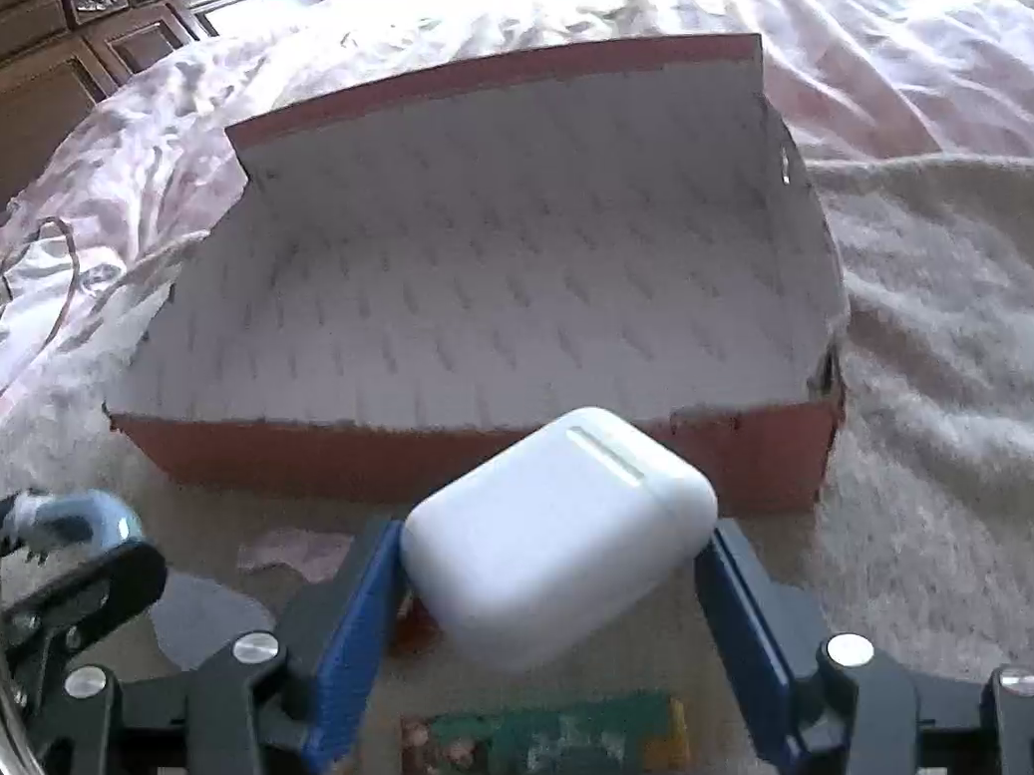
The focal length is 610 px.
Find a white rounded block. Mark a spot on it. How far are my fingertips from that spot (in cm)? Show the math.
Where the fingertips would meet: at (552, 540), depth: about 12.9 cm
White rounded block: at (563, 529), depth: about 9.9 cm
Ahead = object depth - fingertip depth = 9.9 - 12.9 = -3.0 cm
Right of the fingertips: about 0.2 cm
Down from the fingertips: about -1.1 cm
Straight-line distance = sqrt(ahead^2 + right^2 + down^2) = sqrt((-3.0)^2 + 0.2^2 + (-1.1)^2) = 3.2 cm
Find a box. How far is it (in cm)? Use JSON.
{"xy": [448, 259], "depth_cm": 29.5}
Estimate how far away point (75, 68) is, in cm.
77.1
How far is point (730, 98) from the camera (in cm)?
23.3
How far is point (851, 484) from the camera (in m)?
0.176
